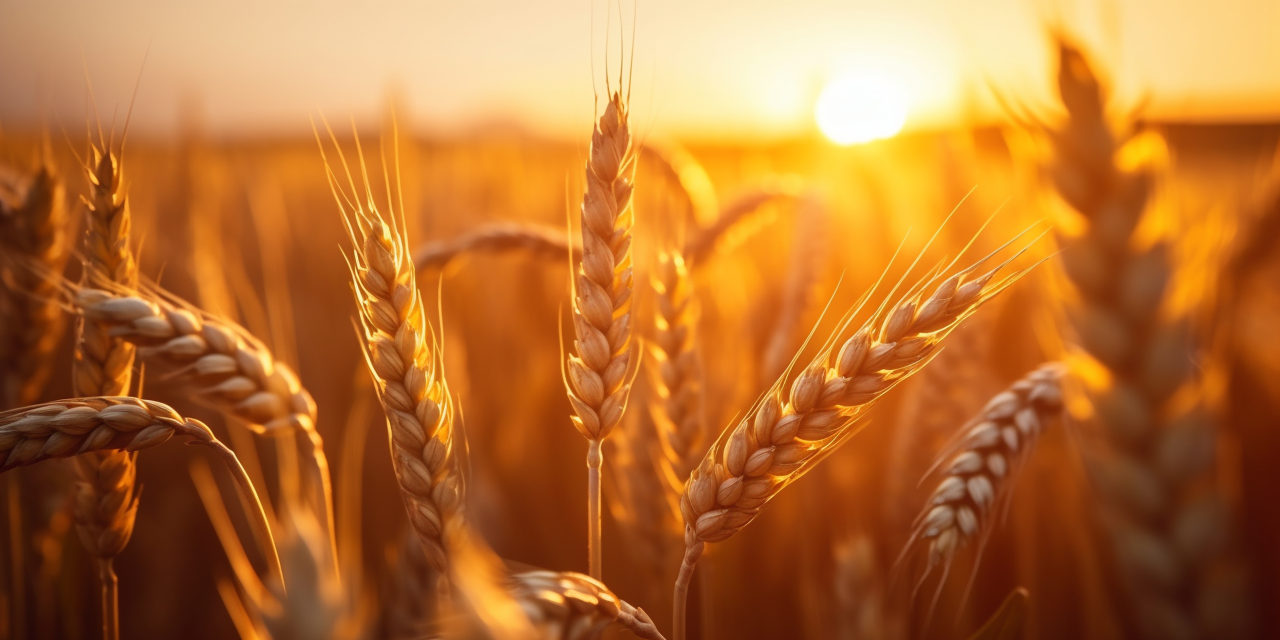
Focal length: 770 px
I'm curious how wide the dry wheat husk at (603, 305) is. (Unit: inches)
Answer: 0.6 inches.
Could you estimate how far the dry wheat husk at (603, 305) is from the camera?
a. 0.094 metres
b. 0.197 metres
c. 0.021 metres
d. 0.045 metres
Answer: b. 0.197 metres
